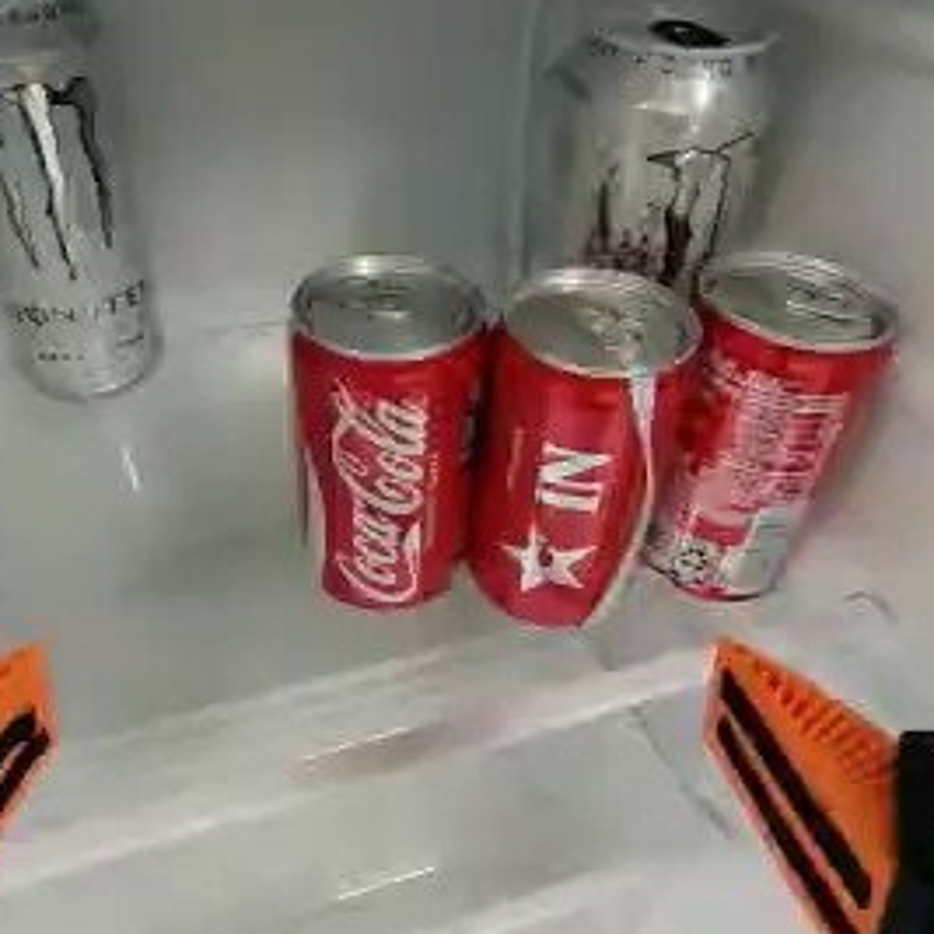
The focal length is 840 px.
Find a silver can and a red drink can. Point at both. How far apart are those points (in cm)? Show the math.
Silver can: at (8, 36), depth ≈ 27.7 cm
Red drink can: at (802, 327), depth ≈ 22.7 cm
Offset across the image ≈ 26.2 cm
Depth offset = 27.7 - 22.7 = 5.0 cm
Straight-line distance = √(offset across the image² + depth offset²) = √(26.2² + 5.0²) = 26.7 cm
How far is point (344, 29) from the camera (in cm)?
36.6
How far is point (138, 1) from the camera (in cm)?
33.6
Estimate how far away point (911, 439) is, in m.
0.255
